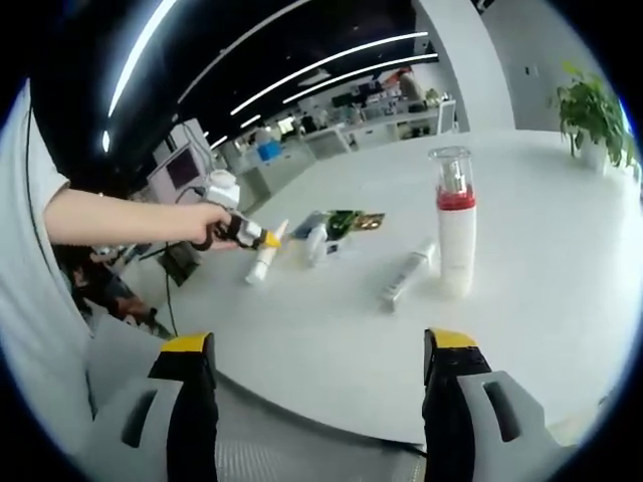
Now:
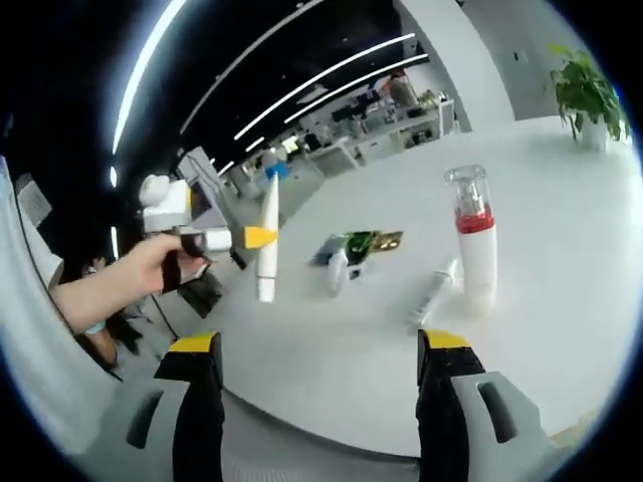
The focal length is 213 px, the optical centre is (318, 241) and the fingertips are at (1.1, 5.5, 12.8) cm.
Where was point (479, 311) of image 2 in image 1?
[453, 293]
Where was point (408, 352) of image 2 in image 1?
[380, 330]
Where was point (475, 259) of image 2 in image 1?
[453, 239]
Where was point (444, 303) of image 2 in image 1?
[419, 283]
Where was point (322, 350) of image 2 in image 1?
[296, 322]
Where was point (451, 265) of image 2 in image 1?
[429, 249]
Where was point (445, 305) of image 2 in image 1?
[420, 285]
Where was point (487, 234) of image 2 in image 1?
[467, 214]
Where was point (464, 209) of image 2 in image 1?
[445, 187]
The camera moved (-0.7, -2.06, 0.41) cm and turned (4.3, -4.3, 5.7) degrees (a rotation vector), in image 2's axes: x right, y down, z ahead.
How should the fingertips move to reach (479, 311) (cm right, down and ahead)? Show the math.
In image 1: (453, 293)
Lens distortion: too large to triangulate
Depth ≈ 19.2 cm
Right of the camera ≈ 19.5 cm
Down from the camera ≈ 8.5 cm
From the fingertips = (right, down, depth) − fingertips = (19.5, 8.5, 19.2) − (1.1, 5.5, 12.8) = (18.4, 3.0, 6.4) cm
If I closed now, would that point be between the fingertips? no
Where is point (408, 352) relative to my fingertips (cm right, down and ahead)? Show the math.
In image 1: (380, 330)
Lens distortion: too large to triangulate
Depth ≈ 21.2 cm
Right of the camera ≈ 10.7 cm
Down from the camera ≈ 13.3 cm
From the fingertips = (right, down, depth) − fingertips = (10.7, 13.3, 21.2) − (1.1, 5.5, 12.8) = (9.6, 7.8, 8.4) cm
If I closed now, would that point be between the fingertips? no
